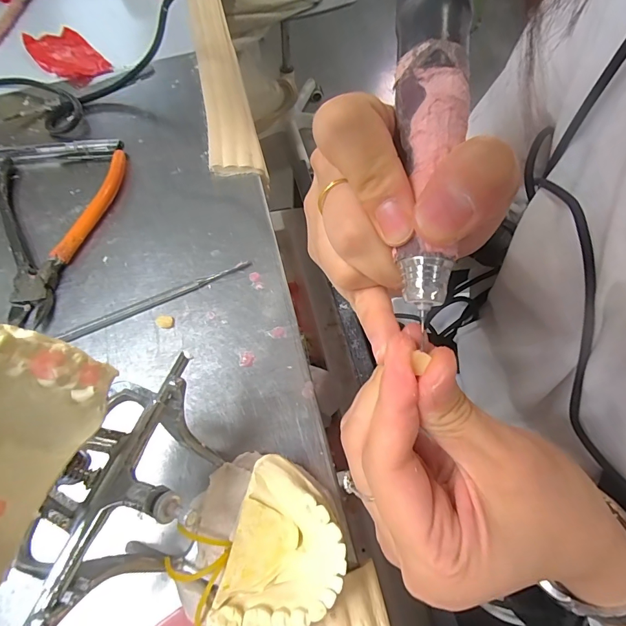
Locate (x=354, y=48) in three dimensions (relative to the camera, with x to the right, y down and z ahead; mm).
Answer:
(167, -1074, 1547)

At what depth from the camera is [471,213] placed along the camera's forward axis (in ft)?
0.375

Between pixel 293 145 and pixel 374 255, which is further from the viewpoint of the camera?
pixel 293 145

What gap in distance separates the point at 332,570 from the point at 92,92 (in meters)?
0.401

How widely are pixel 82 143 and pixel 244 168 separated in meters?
0.127

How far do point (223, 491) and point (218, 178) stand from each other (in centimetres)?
22.7

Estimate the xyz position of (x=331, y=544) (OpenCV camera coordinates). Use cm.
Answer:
(0.8, 9.8, 16.2)

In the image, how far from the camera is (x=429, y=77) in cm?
12.6

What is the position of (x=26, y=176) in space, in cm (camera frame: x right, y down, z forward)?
(-21.8, -10.4, 29.0)

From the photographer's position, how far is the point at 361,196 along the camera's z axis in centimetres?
12.4

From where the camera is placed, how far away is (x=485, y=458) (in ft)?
0.428

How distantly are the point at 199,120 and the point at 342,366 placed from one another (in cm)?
25.9

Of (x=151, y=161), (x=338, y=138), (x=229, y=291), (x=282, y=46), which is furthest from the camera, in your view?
(x=282, y=46)

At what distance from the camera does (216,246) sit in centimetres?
27.2

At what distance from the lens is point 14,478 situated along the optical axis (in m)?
0.099

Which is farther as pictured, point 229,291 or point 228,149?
point 228,149

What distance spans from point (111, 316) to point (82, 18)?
15.24 inches

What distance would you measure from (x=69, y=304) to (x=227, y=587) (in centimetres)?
19.0

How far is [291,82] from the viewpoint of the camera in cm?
121.4

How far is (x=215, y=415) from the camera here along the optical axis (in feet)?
0.716

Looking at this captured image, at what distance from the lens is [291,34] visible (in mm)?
1173

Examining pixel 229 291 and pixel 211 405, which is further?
pixel 229 291

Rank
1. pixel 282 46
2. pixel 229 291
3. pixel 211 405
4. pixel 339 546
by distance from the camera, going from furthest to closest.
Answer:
pixel 282 46 > pixel 229 291 > pixel 211 405 > pixel 339 546
